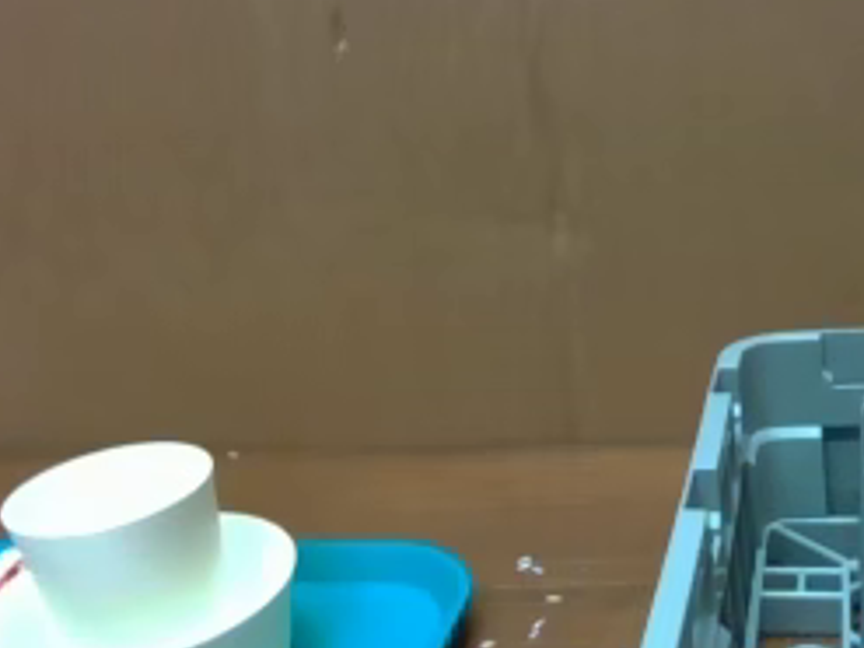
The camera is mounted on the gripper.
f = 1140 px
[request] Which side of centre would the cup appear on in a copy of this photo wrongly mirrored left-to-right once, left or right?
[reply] Right
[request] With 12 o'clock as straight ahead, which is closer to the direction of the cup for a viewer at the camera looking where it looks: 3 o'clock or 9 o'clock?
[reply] 9 o'clock
